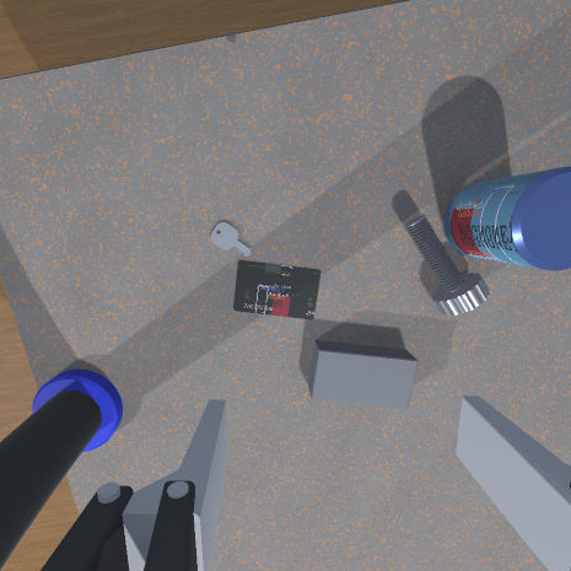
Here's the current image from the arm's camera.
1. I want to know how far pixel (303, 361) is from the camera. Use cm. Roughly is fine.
40 centimeters
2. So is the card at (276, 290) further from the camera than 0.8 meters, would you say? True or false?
false
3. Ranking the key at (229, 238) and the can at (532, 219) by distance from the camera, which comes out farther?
the key
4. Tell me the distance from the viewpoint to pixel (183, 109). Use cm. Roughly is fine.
35 centimeters
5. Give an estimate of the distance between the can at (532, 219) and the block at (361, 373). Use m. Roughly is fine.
0.19 meters
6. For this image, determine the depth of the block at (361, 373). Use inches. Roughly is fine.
15 inches
